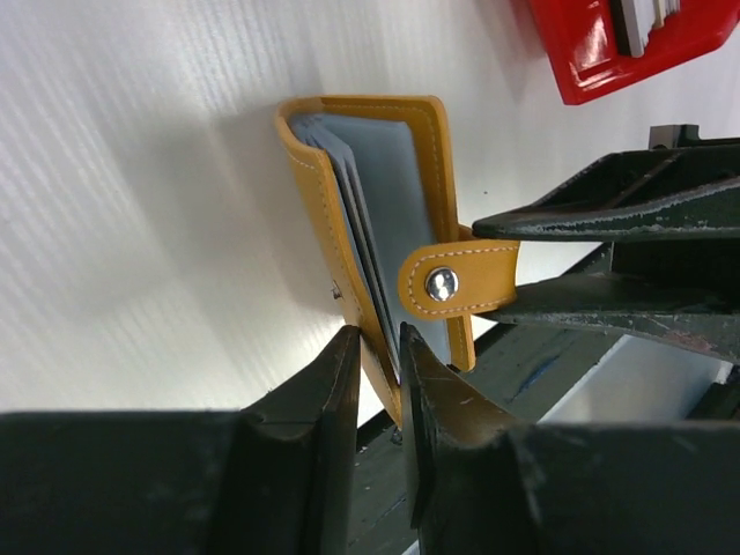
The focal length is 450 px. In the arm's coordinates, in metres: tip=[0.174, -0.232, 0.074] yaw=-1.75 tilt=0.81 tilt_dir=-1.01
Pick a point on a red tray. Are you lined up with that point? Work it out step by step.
Red tray: pixel (576, 31)
Spot straight below the gripper: (290, 282)
Gap right in the picture ≈ 0.132 m
Gap up in the picture ≈ 0.102 m
Picture right, in the arm's axes = (cos(yaw), sin(yaw)) = (cos(-1.75), sin(-1.75)) = (-0.178, -0.984)
Picture up, in the arm's axes = (-sin(yaw), cos(yaw)) = (0.984, -0.178)
Move = gap right * picture right + gap up * picture up = 0.132 * (-0.178, -0.984) + 0.102 * (0.984, -0.178) = (0.077, -0.148) m
Target = tip + move = (0.174, -0.232) + (0.077, -0.148) = (0.251, -0.380) m
Length of the move = sqrt(0.077^2 + (-0.148)^2) = 0.167 m
Lined up (within 0.02 m)? 0.167 >= 0.02, so no
